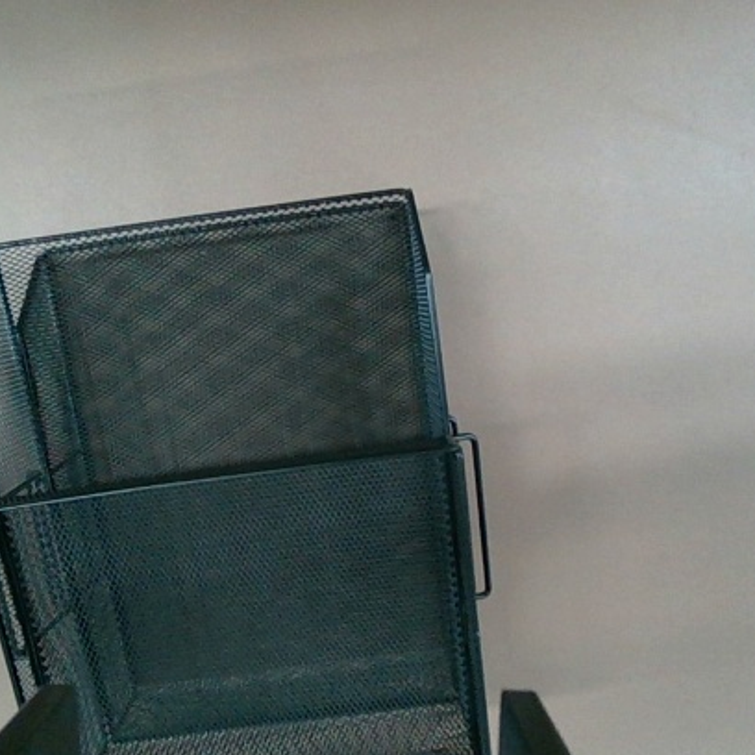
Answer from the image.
**In the approach direction, what's the distance between the fingertips and the basket @ x=224, y=528?**
approximately 13.7 inches

**Is it a move to the right to line the TCP up with the basket @ x=224, y=528? True or false?**
false

